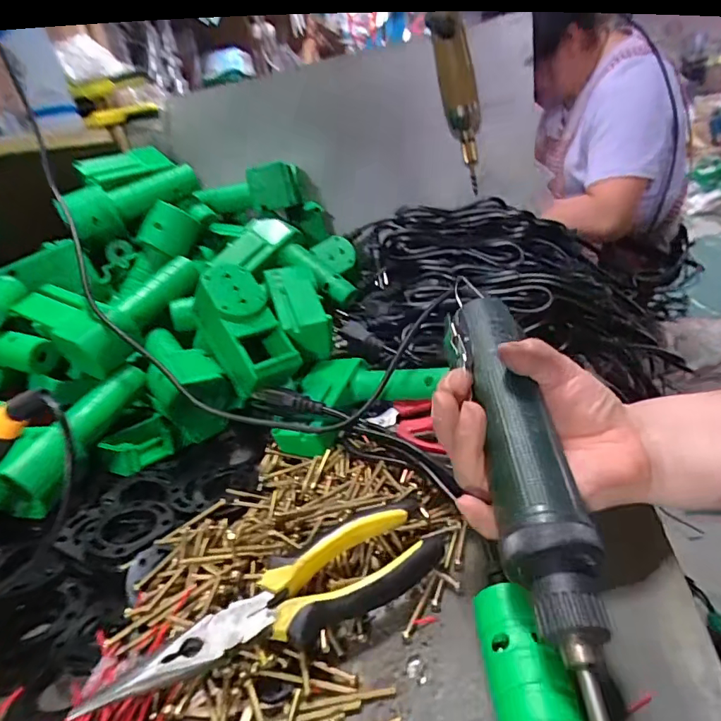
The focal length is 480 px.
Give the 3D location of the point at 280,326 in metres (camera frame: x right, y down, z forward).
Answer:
(-0.074, -0.031, 0.444)

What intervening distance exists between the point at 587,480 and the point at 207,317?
1.096 ft

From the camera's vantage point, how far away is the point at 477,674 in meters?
0.231

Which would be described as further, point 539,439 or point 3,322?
point 3,322

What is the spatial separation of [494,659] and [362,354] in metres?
0.337

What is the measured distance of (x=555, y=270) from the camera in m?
0.550

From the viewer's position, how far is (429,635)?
0.256 meters

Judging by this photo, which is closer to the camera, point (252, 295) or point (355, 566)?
point (355, 566)

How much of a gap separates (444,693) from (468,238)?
0.476m

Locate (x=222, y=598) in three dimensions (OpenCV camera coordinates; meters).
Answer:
(-0.077, 0.133, 0.270)

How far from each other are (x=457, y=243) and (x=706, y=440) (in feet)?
1.196

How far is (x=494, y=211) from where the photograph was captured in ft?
1.946

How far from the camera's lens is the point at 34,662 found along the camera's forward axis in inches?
11.02

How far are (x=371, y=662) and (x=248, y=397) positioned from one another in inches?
9.47

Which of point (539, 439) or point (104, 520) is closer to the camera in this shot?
point (539, 439)

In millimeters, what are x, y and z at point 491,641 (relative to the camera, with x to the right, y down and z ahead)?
(57, 123, 210)

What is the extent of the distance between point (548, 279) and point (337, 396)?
27.1cm

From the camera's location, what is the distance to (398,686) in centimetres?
23.5

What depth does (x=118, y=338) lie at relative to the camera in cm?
43.5

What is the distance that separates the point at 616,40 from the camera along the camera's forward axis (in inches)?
41.98

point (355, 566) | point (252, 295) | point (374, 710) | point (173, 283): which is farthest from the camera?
point (173, 283)

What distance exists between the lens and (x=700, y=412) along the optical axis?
0.938ft

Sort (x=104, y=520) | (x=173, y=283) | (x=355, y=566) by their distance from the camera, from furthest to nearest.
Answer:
(x=173, y=283), (x=104, y=520), (x=355, y=566)
